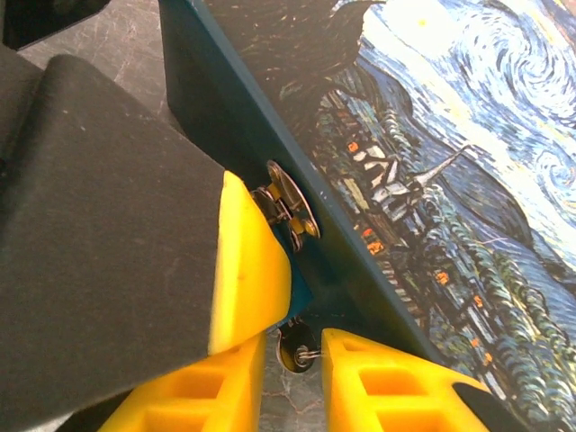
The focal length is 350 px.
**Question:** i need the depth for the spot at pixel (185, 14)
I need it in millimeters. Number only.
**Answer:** 88

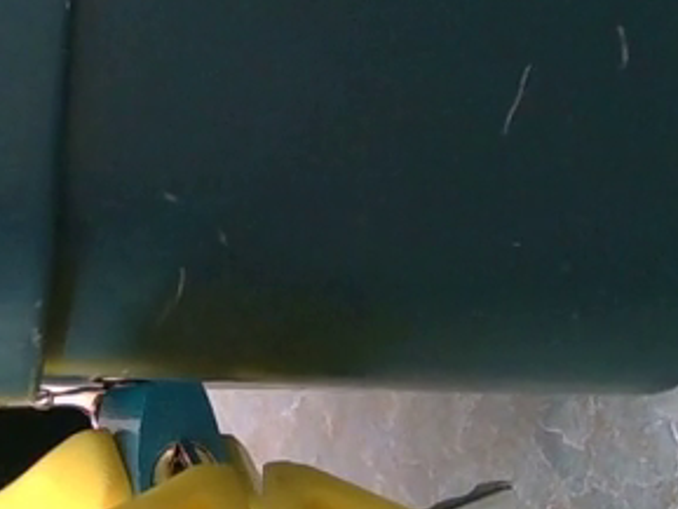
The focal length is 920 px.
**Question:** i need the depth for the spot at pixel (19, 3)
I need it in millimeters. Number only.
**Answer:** 73

